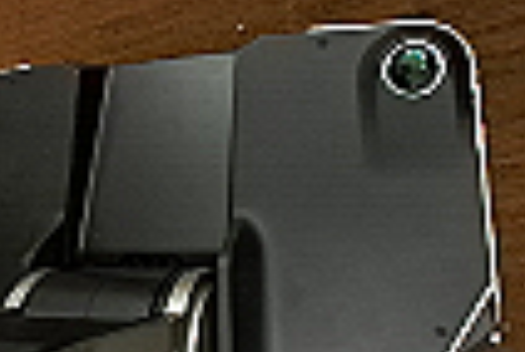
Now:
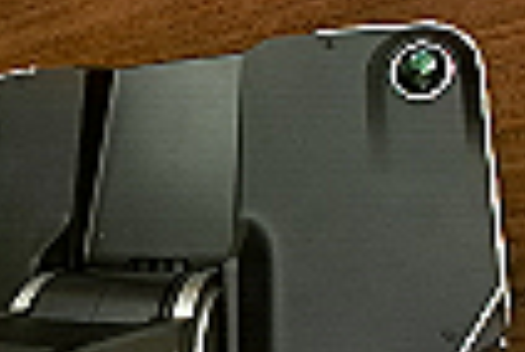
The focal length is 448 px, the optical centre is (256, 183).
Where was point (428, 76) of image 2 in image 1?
[418, 75]
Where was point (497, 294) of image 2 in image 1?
[487, 293]
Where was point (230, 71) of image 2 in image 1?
[224, 68]
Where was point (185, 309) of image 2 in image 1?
[179, 305]
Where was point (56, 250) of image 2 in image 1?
[51, 245]
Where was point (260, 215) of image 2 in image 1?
[251, 211]
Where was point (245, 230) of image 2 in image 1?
[238, 226]
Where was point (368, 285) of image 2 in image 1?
[361, 280]
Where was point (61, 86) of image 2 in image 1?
[56, 84]
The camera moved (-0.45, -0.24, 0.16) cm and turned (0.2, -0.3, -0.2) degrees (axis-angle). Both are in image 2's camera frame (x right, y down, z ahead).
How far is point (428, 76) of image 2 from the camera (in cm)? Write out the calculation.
Same point in image 1: (418, 75)
Lens distortion: small
Corrected for the turn = (418, 75) rotated by (-0.2, 0.3, 0.2) degrees = (421, 77)
Parallax in x = 421 − 428 = -7 px, too small to triangulate
Depth ≈ 40.2 cm
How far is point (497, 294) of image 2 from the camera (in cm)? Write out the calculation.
Same point in image 1: (487, 293)
Lens distortion: small
Corrected for the turn = (487, 293) rotated by (-0.2, 0.3, 0.2) degrees = (490, 296)
Parallax in x = 490 − 497 = -7 px, too small to triangulate
Depth ≈ 36.8 cm
